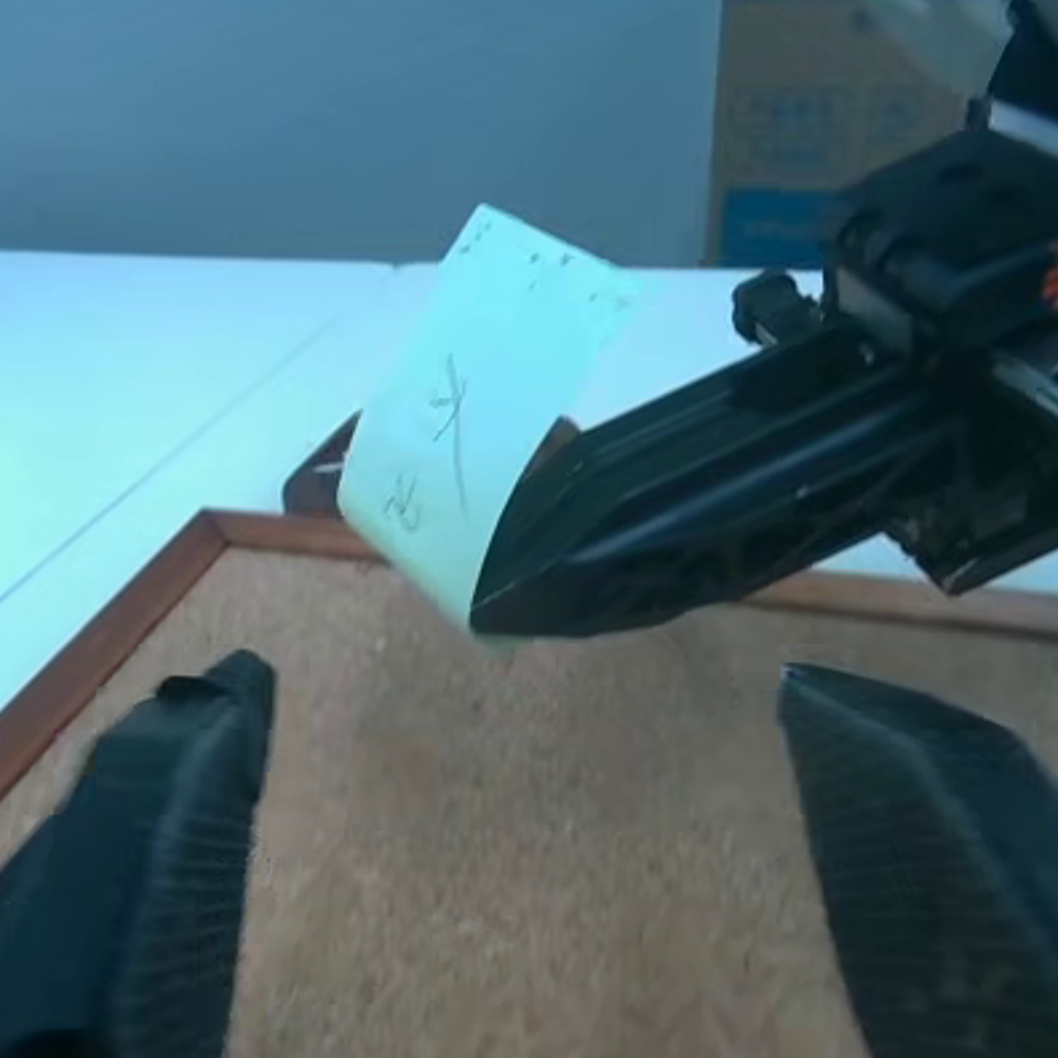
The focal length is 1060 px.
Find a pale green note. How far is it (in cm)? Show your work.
Position in the image: (519, 321)
Edges: (393, 559), (559, 242)
Apparent size = sqrt((559 - 393)^2 + (559 - 242)^2) = 358 px
True size ≈ 5.6 cm
Distance = focal length * true size / apparent size = 1060 * 5.6 / 358 = 16.6 cm
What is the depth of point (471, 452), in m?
0.163
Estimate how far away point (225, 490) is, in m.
0.369
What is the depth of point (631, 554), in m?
0.149
